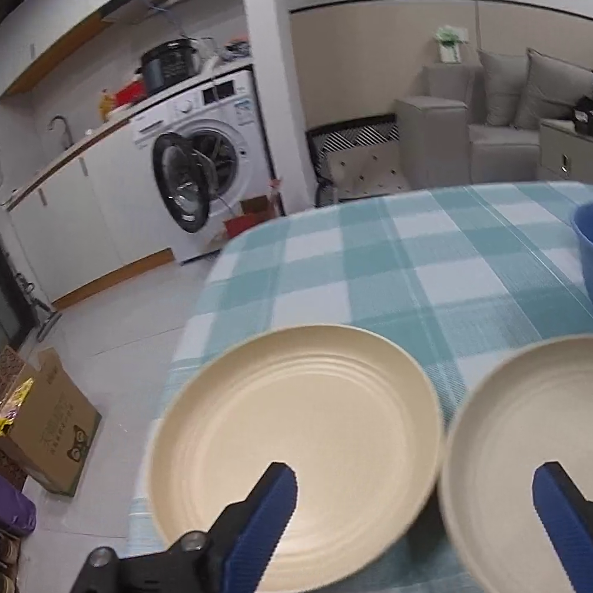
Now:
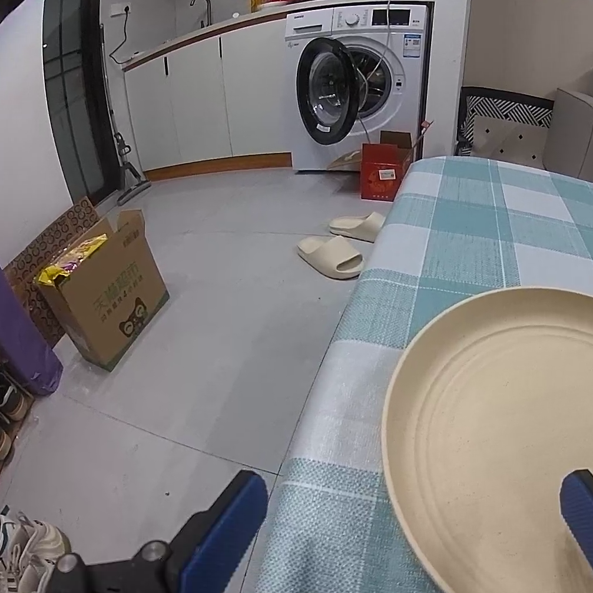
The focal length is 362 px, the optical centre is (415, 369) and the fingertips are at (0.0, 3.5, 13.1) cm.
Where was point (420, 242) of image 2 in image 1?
[206, 327]
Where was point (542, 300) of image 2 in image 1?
[256, 348]
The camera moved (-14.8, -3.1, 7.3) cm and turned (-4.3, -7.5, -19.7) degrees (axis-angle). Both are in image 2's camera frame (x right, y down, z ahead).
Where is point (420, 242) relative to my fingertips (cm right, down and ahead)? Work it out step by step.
In image 1: (206, 327)
Lens distortion: too large to triangulate
Depth ≈ 28.2 cm
Right of the camera ≈ 0.4 cm
Down from the camera ≈ -10.3 cm
Offset = (right, down, depth) - fingertips = (0.4, -10.3, 28.2) - (0.0, 3.5, 13.1) = (0.4, -13.8, 15.1) cm
Is that point where the fingertips would close? no
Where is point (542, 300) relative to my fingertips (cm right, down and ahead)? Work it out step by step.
In image 1: (256, 348)
Lens distortion: too large to triangulate
Depth ≈ 20.6 cm
Right of the camera ≈ 7.7 cm
Down from the camera ≈ -4.2 cm
Offset = (right, down, depth) - fingertips = (7.7, -4.2, 20.6) - (0.0, 3.5, 13.1) = (7.7, -7.7, 7.5) cm
Is that point where the fingertips would close? no
